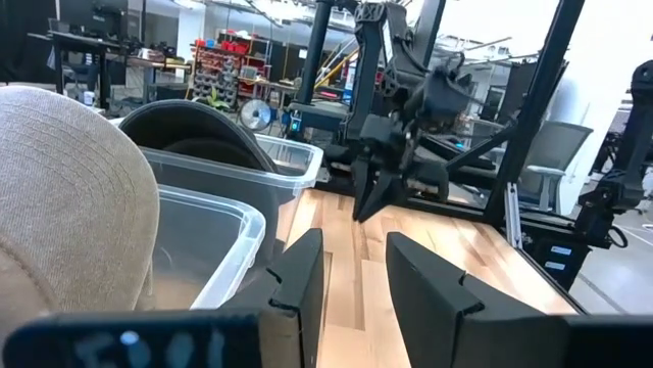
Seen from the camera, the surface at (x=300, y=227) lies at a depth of 57.3 cm.
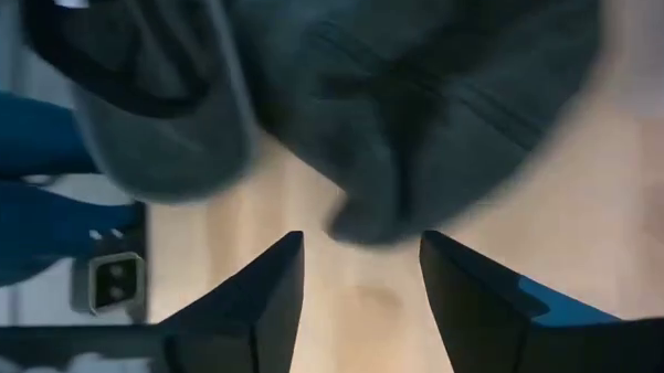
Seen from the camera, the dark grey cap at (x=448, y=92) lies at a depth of 22.8 cm.
